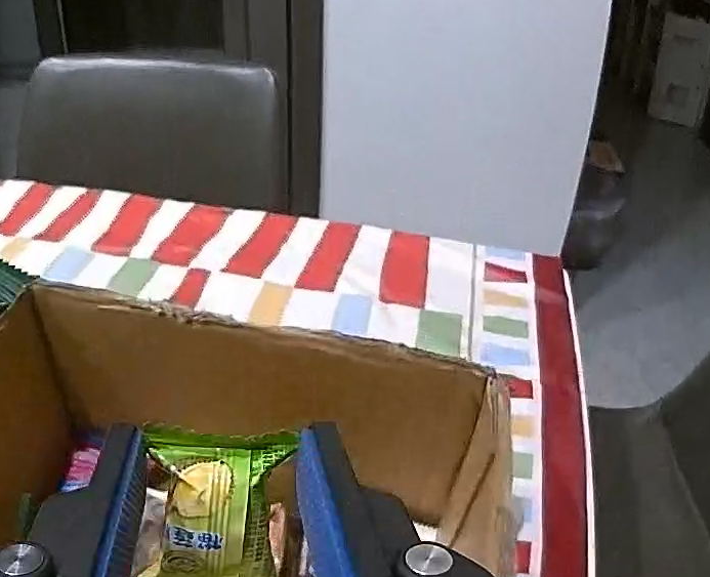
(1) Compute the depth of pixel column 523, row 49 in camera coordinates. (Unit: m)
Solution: ~1.203 m
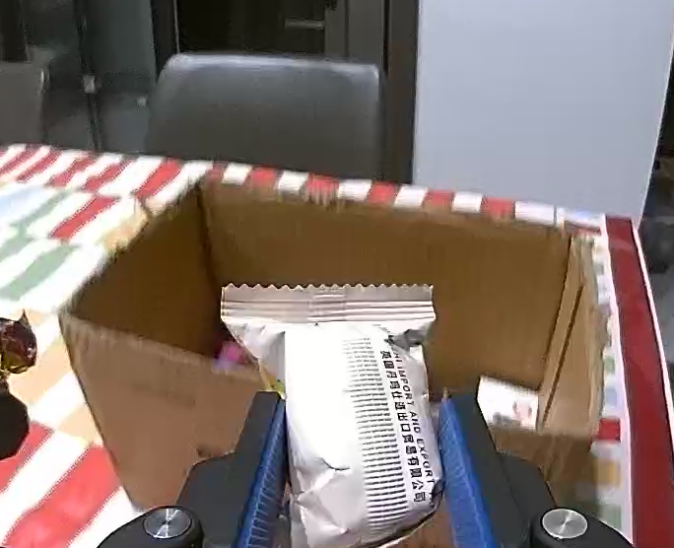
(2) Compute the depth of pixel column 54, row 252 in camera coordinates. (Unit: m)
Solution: ~0.589 m
